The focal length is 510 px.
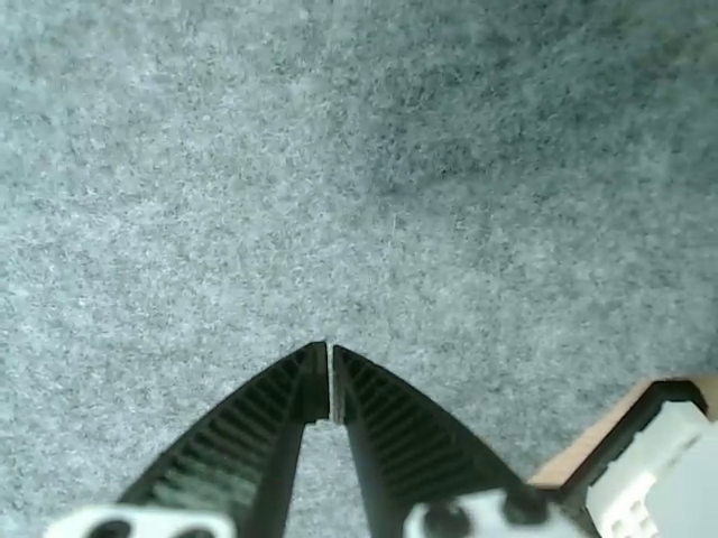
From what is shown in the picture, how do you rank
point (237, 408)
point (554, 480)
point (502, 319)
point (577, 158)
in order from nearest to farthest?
point (237, 408) < point (577, 158) < point (502, 319) < point (554, 480)

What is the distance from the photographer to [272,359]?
0.636 feet

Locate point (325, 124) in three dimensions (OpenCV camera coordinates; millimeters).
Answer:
(-10, -46, 161)

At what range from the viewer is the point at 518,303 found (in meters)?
0.177

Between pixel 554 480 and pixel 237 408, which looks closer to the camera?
pixel 237 408

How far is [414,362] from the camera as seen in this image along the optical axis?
0.190 m

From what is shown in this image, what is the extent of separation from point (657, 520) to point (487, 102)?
0.521ft

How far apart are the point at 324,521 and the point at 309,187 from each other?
5.79 inches

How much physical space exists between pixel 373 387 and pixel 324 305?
2.83 inches

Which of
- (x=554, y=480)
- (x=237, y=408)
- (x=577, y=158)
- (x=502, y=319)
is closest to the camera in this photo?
(x=237, y=408)

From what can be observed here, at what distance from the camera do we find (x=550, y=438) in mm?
194

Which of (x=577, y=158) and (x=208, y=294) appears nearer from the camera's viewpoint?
(x=577, y=158)

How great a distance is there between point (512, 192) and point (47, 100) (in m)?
0.154

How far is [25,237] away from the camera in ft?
0.600

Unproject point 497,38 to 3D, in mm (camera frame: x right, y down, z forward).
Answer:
(41, -68, 148)

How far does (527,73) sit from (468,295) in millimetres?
73

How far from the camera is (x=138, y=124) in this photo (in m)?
0.165

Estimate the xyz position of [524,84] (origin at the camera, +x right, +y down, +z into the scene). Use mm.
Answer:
(50, -56, 152)

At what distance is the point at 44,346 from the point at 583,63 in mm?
215

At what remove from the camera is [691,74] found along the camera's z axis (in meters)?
0.148

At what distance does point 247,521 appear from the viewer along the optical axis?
0.075 metres

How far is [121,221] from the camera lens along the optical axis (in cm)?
17.8

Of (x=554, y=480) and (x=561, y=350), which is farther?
(x=554, y=480)
